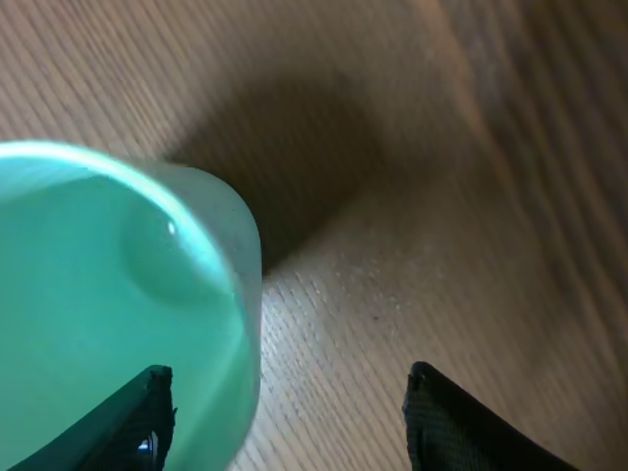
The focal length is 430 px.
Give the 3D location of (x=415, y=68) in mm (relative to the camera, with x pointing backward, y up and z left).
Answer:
(-146, 56, -34)

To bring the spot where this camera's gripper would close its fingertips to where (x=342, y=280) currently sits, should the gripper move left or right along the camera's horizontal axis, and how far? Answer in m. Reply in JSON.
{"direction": "right", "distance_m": 0.019}

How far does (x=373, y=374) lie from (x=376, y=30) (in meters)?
0.123

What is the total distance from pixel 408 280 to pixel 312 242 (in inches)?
1.48

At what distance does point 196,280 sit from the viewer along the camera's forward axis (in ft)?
0.494

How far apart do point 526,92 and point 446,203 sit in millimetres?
44

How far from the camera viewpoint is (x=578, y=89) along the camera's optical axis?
14.6 cm

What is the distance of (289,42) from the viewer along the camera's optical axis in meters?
0.146

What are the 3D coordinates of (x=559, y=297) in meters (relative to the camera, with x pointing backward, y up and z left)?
(-0.156, -0.022, -0.086)

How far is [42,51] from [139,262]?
0.086 m

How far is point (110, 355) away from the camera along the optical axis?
0.404 feet

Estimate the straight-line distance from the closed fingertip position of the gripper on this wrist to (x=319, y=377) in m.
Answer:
0.072

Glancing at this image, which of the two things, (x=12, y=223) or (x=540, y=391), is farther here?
(x=540, y=391)

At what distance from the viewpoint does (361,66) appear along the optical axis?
0.480 ft

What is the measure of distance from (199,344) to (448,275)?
9.1 centimetres

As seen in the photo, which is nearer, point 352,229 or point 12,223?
point 12,223

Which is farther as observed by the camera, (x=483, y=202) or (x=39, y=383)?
(x=483, y=202)

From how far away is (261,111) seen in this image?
0.489 feet

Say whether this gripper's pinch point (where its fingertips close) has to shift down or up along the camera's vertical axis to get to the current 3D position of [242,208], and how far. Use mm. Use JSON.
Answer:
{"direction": "up", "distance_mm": 43}

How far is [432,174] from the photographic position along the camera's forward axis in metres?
0.151

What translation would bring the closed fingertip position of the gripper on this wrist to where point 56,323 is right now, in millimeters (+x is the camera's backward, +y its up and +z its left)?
(-18, 9, 63)

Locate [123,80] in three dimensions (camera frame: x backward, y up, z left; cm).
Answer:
(-14.9, 5.6, 6.9)

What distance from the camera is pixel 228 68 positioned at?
147 mm

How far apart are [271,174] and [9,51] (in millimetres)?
109

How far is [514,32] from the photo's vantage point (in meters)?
0.143
